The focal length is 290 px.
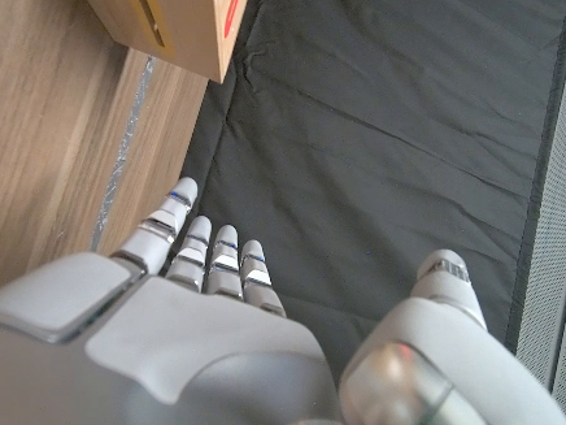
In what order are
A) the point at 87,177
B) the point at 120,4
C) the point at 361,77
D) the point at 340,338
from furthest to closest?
the point at 361,77, the point at 340,338, the point at 87,177, the point at 120,4

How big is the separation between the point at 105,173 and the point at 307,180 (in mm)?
421

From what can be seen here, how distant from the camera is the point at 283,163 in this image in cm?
61.4

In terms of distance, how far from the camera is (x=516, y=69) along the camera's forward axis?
0.789 metres

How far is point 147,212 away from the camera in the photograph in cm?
41.1

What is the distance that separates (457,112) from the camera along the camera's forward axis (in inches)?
28.88

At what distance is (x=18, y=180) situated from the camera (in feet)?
0.534

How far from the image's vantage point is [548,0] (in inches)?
32.64

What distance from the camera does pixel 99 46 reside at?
0.207 metres

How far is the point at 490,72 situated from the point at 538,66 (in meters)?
0.148

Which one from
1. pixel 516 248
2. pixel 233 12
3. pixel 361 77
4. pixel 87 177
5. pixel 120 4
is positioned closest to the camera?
pixel 120 4

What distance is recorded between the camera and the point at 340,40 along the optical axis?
0.673 m

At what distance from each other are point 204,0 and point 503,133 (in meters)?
0.848

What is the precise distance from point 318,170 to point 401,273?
0.921 ft

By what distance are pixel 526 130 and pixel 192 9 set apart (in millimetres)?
910

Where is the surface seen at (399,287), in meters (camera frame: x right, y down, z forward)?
(0.255, 0.155, 0.652)

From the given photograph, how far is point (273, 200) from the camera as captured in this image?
60.5 cm

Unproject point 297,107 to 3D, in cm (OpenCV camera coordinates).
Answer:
(3.0, -20.7, 62.9)

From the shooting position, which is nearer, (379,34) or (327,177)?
(327,177)

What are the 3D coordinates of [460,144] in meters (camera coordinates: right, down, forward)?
(0.419, -0.147, 0.725)

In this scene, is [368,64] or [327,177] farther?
[368,64]

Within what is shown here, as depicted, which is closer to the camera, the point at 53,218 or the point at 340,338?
the point at 53,218

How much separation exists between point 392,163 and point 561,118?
4.773 ft
